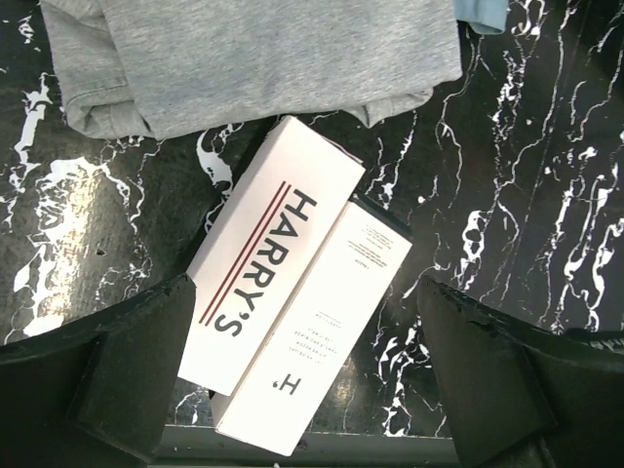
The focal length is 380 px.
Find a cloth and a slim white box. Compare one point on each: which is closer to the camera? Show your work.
Cloth: at (161, 68), depth: about 20.0 cm
Slim white box: at (267, 413), depth: about 23.9 cm
Comparison: 20.0 < 23.9
Closer to the camera: cloth
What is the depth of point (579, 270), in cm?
36.9
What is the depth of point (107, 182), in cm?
22.2
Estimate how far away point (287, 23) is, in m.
0.214
